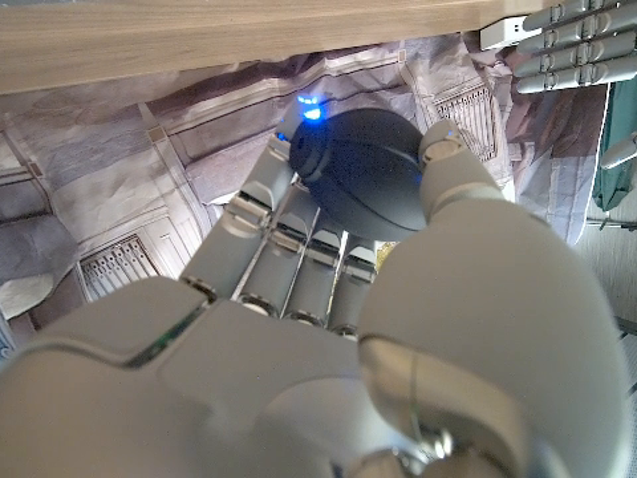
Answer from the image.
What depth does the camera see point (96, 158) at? approximately 48.8 centimetres
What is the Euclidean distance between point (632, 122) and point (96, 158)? approximately 211.0 centimetres
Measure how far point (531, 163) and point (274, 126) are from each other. approximately 81.5 centimetres
